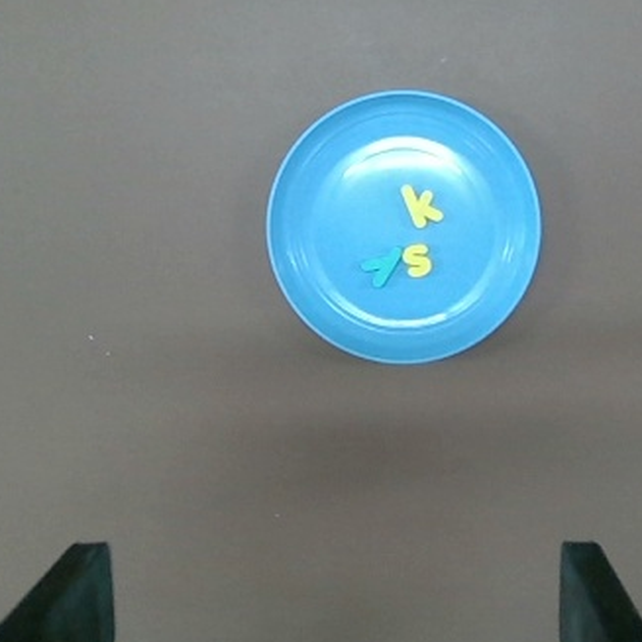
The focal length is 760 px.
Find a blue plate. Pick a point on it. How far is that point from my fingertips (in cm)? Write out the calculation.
Where the fingertips would meet: at (339, 559), depth ~ 16.4 cm
Blue plate: at (405, 222), depth ~ 56.5 cm
Ahead = object depth - fingertip depth = 56.5 - 16.4 = 40.1 cm
Right of the fingertips ~ 2.4 cm
Down from the fingertips ~ -9.8 cm
Total distance = sqrt(ahead**2 + right**2 + down**2) = sqrt(40.1**2 + 2.4**2 + (-9.8)**2) = 41.3 cm
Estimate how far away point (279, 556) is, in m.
0.60
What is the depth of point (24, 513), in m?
0.61
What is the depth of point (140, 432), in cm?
59.6
